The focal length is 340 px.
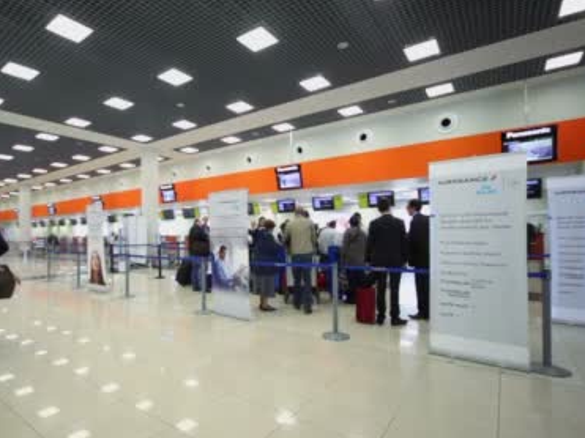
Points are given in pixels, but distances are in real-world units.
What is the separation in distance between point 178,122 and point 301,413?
8.19 m

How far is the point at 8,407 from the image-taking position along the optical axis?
215 cm

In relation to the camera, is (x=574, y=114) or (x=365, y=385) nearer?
(x=365, y=385)

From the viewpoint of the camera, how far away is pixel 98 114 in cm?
788

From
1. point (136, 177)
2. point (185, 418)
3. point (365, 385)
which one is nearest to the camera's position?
point (185, 418)

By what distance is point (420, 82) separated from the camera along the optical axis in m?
7.28

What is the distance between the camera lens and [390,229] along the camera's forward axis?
479 centimetres

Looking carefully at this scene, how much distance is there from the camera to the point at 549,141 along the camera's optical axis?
24.7 ft

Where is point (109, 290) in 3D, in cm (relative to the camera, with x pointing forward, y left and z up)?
(704, 409, -159)

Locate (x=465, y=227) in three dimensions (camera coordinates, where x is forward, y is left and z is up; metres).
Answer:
(3.38, -1.54, -0.09)

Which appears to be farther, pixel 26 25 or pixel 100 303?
pixel 100 303

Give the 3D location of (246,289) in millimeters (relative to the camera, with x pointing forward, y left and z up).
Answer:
(4717, 682, -993)

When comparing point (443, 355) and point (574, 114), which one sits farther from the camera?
point (574, 114)

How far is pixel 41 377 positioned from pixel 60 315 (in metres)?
2.55

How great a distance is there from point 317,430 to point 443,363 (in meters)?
1.75

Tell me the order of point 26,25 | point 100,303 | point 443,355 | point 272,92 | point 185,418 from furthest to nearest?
point 272,92
point 100,303
point 26,25
point 443,355
point 185,418

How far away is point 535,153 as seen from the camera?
7640 mm

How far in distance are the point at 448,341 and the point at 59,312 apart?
5.45 meters

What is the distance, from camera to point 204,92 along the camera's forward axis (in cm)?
707

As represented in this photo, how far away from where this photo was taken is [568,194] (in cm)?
485

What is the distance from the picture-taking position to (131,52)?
5378 mm

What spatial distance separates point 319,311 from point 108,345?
126 inches

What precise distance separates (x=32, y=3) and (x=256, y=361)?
5.13m
